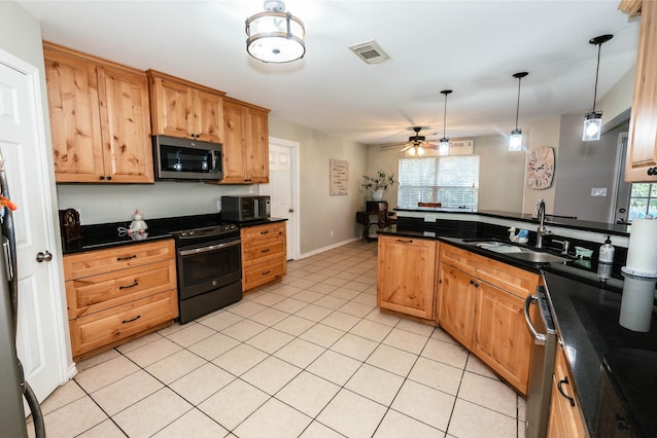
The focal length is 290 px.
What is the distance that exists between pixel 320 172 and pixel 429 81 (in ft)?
10.0

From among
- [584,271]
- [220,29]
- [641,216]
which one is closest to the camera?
[584,271]

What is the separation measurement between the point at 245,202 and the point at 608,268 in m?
3.32

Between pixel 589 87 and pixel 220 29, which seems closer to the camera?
pixel 220 29

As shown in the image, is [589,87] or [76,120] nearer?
[76,120]

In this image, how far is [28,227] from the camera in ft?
5.71

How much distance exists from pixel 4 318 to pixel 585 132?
370 centimetres

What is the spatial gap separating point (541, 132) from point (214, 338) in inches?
215

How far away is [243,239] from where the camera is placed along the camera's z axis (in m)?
3.44

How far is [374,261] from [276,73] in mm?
3564

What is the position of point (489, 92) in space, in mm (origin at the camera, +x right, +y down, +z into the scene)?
(1827, -1441, 3233)

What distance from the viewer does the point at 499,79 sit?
113 inches

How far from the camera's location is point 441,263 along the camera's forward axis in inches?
106

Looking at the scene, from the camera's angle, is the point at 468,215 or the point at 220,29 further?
the point at 468,215

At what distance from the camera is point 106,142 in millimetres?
2476

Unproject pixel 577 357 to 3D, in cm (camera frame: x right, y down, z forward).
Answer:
(77, 43, 88)

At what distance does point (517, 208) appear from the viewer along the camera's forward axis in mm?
5820

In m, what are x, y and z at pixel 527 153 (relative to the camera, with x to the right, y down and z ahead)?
(3.44, -1.13, 4.93)

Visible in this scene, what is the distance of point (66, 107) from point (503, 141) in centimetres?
672

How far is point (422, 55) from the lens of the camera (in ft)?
7.65

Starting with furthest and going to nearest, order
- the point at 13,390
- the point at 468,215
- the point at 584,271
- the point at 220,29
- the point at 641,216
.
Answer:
the point at 641,216 → the point at 468,215 → the point at 220,29 → the point at 584,271 → the point at 13,390

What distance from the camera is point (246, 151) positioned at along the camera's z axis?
3766 mm

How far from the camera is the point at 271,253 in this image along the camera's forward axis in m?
3.84
